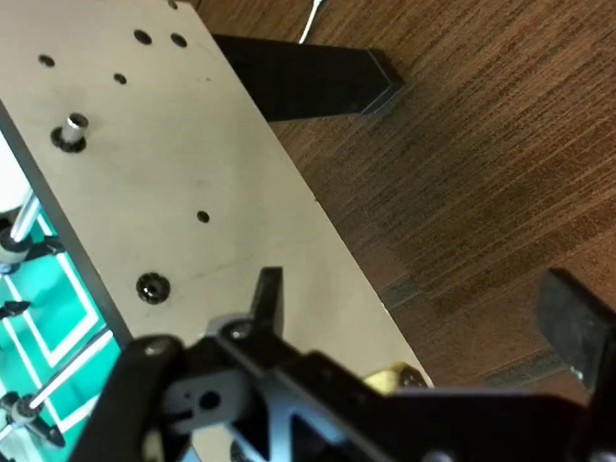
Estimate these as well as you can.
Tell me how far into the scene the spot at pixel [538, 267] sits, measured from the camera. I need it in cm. 93.1
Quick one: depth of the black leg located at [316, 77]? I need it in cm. 81.8
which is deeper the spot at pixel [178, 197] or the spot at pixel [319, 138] spot at pixel [319, 138]
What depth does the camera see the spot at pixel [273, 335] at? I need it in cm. 11.6
